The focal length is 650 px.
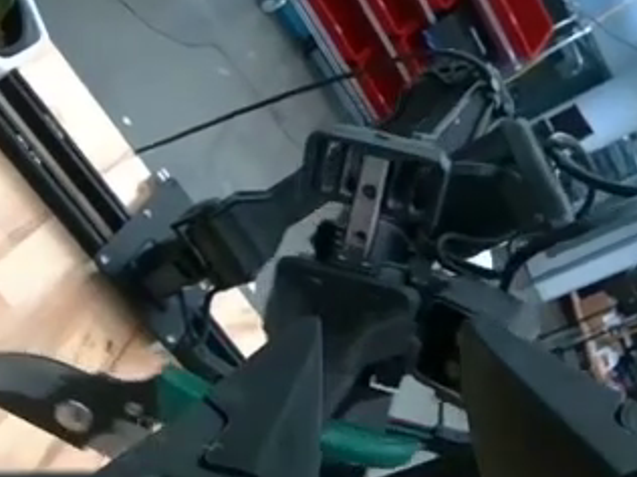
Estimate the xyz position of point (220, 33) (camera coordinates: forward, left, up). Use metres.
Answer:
(3.435, 0.511, 1.078)

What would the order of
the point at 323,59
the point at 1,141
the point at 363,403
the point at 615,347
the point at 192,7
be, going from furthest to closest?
the point at 615,347 > the point at 323,59 > the point at 192,7 > the point at 1,141 > the point at 363,403

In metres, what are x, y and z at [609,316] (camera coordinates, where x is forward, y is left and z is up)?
(5.256, -2.384, -0.644)

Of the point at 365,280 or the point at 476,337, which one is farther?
the point at 365,280

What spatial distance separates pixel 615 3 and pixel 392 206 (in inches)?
198.60

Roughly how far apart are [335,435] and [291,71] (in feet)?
13.360

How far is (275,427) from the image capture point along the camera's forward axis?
7.0cm

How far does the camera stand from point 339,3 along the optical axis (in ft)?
13.732

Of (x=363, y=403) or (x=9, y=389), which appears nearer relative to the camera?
(x=9, y=389)

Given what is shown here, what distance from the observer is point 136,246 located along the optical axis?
695mm

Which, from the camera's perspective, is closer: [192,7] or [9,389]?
[9,389]

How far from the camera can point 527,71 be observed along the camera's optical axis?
4.615m

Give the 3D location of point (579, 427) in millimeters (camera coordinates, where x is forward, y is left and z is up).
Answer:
(67, -27, -20)

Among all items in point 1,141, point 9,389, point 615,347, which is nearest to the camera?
point 9,389

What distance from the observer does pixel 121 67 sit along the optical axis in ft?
8.120

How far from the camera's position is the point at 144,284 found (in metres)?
0.675

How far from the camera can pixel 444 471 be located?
72.1 centimetres

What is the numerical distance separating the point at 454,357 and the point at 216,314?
535 mm

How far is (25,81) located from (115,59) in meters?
1.922

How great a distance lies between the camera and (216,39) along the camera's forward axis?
3.343 m

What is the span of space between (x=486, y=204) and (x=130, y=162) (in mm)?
567

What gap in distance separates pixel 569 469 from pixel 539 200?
27.0cm

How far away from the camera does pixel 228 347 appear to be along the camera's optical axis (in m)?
0.769
